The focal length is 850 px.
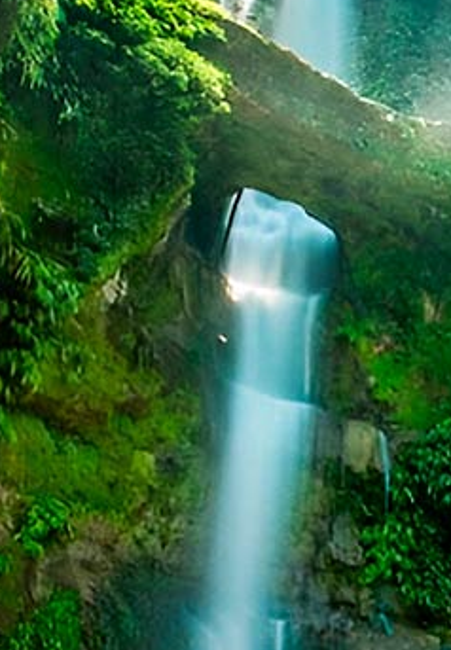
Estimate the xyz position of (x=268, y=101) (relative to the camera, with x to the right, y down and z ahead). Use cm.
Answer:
(57, -282, 1138)

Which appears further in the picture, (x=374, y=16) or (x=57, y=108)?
(x=374, y=16)

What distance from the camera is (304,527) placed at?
10452 mm

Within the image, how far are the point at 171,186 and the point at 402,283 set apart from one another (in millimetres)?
4387

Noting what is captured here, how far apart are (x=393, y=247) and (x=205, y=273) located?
284 cm

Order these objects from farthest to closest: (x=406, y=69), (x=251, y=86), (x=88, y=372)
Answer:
(x=406, y=69) > (x=251, y=86) > (x=88, y=372)

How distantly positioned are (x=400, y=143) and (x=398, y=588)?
5.91m

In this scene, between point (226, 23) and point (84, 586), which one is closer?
point (84, 586)

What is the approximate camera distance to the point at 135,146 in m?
10.0

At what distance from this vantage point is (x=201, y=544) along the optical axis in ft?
32.3

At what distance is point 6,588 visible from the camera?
300 inches

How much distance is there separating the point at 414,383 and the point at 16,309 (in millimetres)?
6178

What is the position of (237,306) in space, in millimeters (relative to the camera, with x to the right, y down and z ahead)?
(194, -259, 12925)

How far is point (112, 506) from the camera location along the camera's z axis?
9021 millimetres

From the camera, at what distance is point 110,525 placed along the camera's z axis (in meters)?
8.94

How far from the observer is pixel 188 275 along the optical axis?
12.2 metres

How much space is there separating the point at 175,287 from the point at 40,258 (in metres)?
3.75

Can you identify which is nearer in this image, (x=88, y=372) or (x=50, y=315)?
(x=50, y=315)

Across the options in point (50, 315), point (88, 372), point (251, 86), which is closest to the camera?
point (50, 315)

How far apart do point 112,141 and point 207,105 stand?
47.9 inches

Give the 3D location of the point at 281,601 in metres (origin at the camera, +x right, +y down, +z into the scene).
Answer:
(0.66, 3.30, 9.79)

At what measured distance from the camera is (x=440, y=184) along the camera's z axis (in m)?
11.8

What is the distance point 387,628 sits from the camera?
943cm
